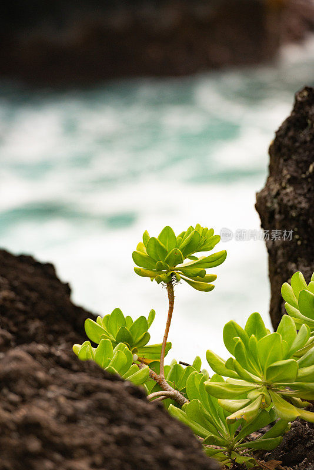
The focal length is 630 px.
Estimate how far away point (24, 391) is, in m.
0.793
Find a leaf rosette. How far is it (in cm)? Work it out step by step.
Location: (223, 427)
Edges: (170, 405), (269, 450)
Size in pixels = sqrt((269 - 170)**2 + (450 - 405)**2) = 109 px
Actual size ~ 18.1 cm
Depth = focal length * actual size / size in pixels = 630 * 18.1 / 109 = 104.6 cm
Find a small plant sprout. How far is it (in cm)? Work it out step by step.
Location: (173, 265)
Edges: (160, 374), (191, 226)
Size in pixels = sqrt((191 - 160)**2 + (374 - 226)**2) = 151 px
Actual size ~ 27.5 cm
Depth = focal length * actual size / size in pixels = 630 * 27.5 / 151 = 114.7 cm
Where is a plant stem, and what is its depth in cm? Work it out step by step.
Location: (168, 322)
Edges: (161, 376), (171, 278)
Size in pixels = sqrt((171 - 161)**2 + (376 - 278)**2) = 99 px
Actual size ~ 18.0 cm
Depth = focal length * actual size / size in pixels = 630 * 18.0 / 99 = 114.5 cm
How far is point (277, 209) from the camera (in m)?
1.639
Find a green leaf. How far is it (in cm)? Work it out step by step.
Location: (227, 389)
Edges: (206, 389), (256, 388)
Size in pixels = sqrt((256 - 206)**2 + (389 - 388)**2) = 50 px
Actual size ~ 7.6 cm
Depth = focal length * actual size / size in pixels = 630 * 7.6 / 50 = 95.8 cm
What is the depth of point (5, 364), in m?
0.812
